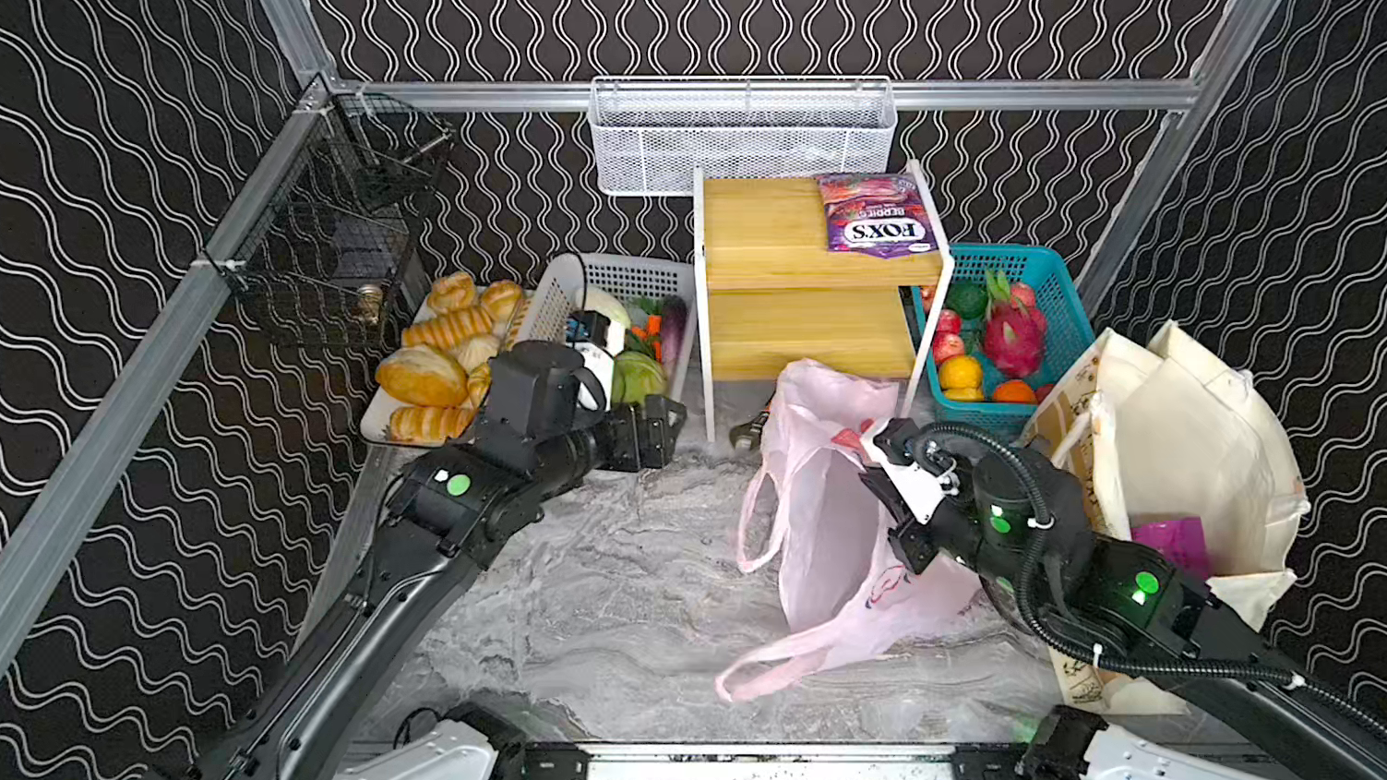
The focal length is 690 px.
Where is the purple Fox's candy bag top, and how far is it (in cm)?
(875, 215), 82.0 cm
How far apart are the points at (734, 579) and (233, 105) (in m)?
0.820
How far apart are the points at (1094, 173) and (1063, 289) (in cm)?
18.3
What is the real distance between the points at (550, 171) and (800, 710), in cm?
84.1
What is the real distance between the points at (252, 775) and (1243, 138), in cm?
119.0
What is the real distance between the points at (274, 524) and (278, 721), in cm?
54.3
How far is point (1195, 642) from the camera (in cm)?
46.0
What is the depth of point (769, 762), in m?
0.786
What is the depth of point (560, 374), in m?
0.518
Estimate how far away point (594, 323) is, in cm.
61.6
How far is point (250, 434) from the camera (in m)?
0.806
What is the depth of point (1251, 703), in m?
0.444
